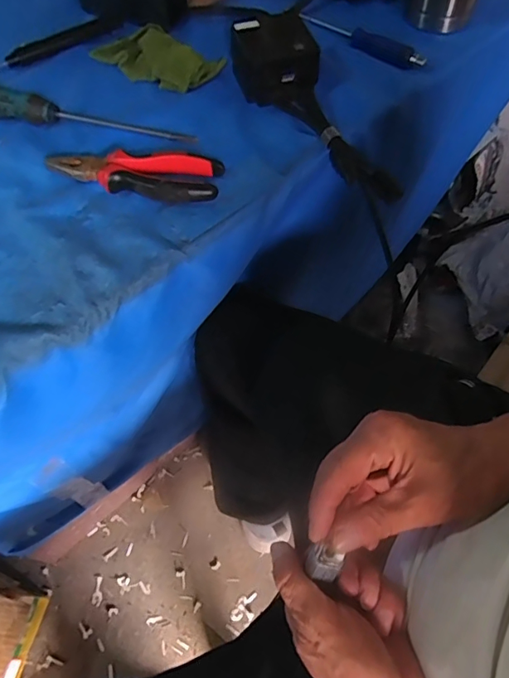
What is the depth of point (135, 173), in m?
0.42
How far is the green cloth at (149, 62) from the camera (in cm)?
51.3
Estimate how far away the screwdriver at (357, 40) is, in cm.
53.1
